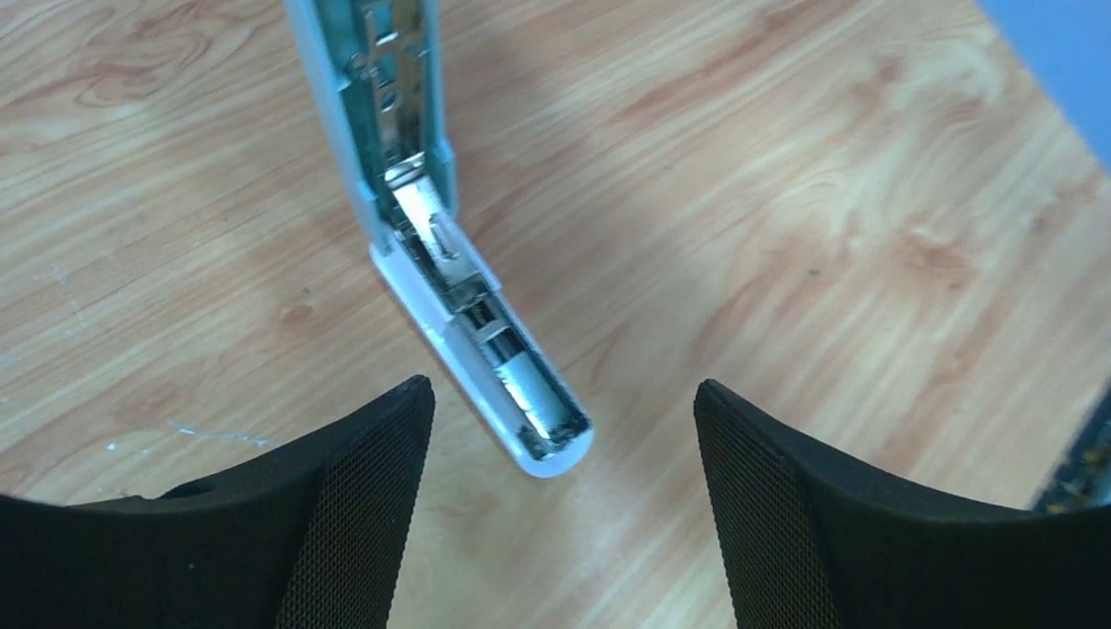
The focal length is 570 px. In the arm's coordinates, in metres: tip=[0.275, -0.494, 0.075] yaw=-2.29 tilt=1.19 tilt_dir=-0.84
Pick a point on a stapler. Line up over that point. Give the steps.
Stapler: pixel (368, 39)
Spot straight below the gripper: (534, 407)
Gap right in the picture ~ -0.056 m
Gap up in the picture ~ 0.064 m
Picture right, in the arm's axes = (cos(yaw), sin(yaw)) = (cos(-2.29), sin(-2.29)) = (-0.659, -0.752)
Picture up, in the arm's axes = (-sin(yaw), cos(yaw)) = (0.752, -0.659)
Move = gap right * picture right + gap up * picture up = -0.056 * (-0.659, -0.752) + 0.064 * (0.752, -0.659) = (0.085, 0.000) m
Goal = tip + move = (0.275, -0.494) + (0.085, 0.000) = (0.360, -0.494) m
Length of the move = sqrt(0.085**2 + 0.000**2) = 0.085 m
Lined up already (within 0.02 m)? 0.085 >= 0.02, so no
